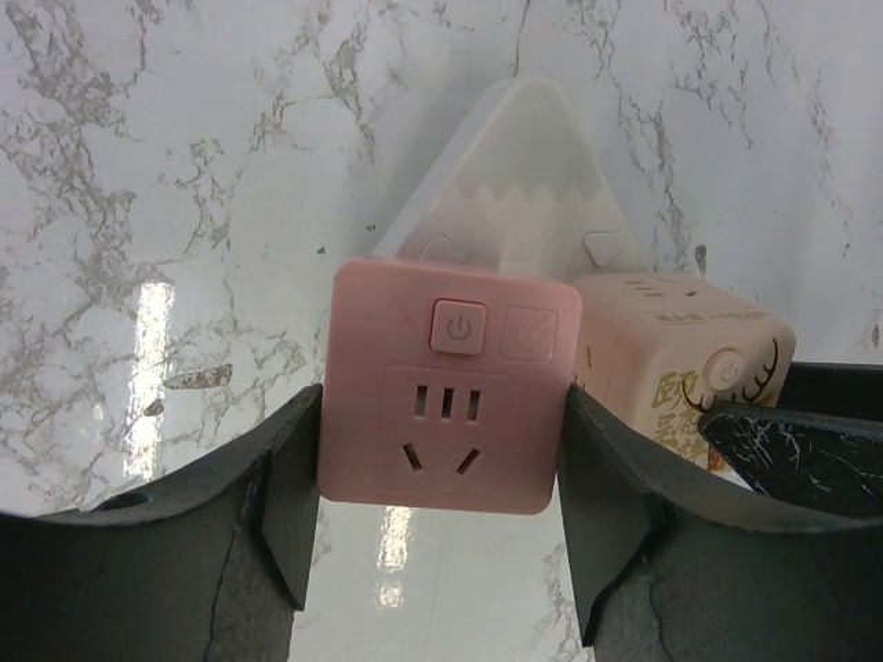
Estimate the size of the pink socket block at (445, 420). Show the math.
Real size ~ 5.8 cm
Endpoints: (438, 507), (460, 268)
Size in the image = sqrt((460 - 438)**2 + (507 - 268)**2) = 240 px
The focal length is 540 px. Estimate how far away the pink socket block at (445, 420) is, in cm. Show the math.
Depth = focal length * real size / size in the image = 540 * 5.8 / 240 = 13.1 cm
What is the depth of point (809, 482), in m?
0.15
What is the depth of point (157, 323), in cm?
21.2
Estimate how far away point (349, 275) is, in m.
0.12
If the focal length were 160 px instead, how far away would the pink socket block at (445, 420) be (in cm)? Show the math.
Depth = focal length * real size / size in the image = 160 * 5.8 / 240 = 3.9 cm
